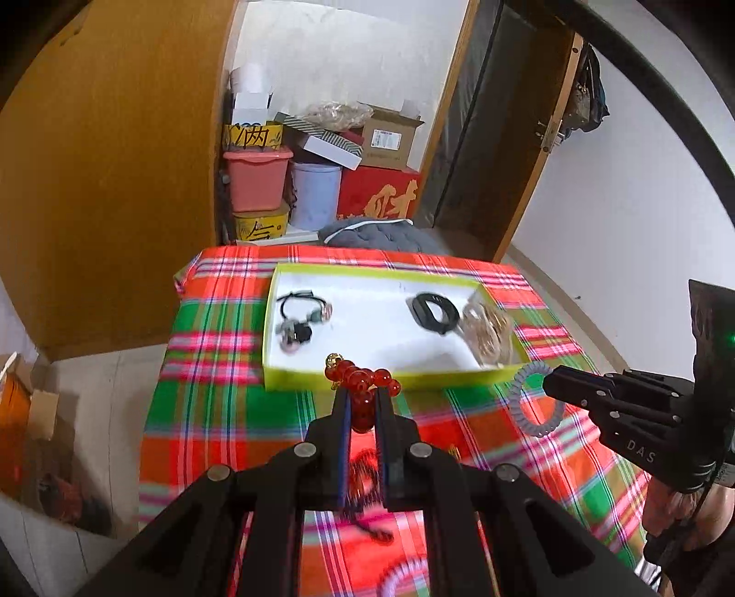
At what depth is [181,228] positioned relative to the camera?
1.813ft

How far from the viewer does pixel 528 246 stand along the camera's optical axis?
5.881ft

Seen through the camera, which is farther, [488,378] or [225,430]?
[488,378]

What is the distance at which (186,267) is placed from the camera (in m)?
0.385

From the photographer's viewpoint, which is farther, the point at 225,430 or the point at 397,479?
the point at 225,430

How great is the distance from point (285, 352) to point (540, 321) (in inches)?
15.60

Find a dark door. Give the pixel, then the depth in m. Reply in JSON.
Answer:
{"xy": [500, 151], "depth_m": 1.608}

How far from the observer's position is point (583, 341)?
1.375 m

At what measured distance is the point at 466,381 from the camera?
268 millimetres

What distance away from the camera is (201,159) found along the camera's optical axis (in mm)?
468

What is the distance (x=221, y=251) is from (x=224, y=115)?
62.5 centimetres

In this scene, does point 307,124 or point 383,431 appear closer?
point 383,431

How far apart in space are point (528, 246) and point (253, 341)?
210.3cm

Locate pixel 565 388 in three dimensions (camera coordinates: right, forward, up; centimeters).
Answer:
(14.0, 15.7, -4.8)

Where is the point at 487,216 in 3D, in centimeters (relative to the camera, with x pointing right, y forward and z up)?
(92.8, 189.8, 78.1)

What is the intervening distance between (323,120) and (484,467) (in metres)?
0.993

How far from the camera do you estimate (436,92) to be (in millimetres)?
976

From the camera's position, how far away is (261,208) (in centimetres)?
84.7
